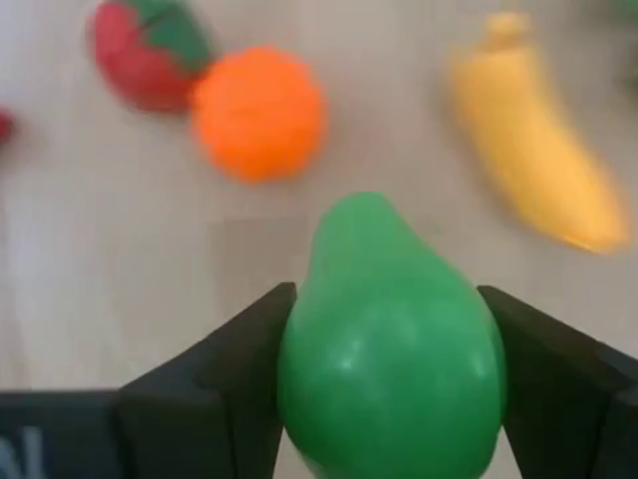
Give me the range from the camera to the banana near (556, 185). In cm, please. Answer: 16.5 centimetres
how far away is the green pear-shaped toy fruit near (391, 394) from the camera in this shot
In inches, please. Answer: 2.9 inches
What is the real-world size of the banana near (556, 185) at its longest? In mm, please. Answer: 86 millimetres
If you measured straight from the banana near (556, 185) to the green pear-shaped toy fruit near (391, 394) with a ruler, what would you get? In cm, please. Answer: 12.5 centimetres
